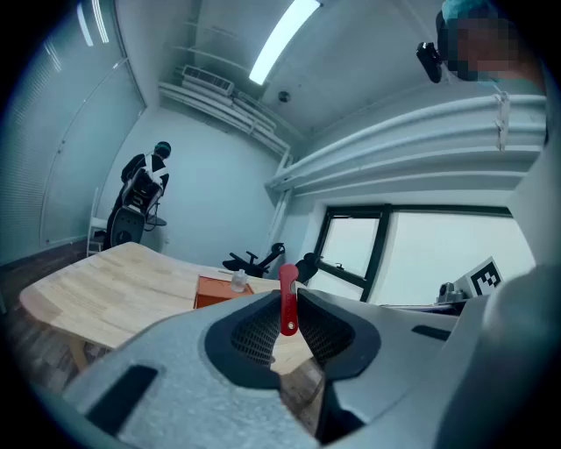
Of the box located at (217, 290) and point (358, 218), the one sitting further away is point (358, 218).
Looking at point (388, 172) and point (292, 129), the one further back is point (292, 129).
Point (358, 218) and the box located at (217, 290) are 1.7 m apart.
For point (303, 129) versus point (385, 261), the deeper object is point (303, 129).
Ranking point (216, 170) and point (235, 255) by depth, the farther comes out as point (216, 170).
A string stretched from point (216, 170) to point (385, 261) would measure 2.8 m.
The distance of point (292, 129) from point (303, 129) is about 0.3 m.
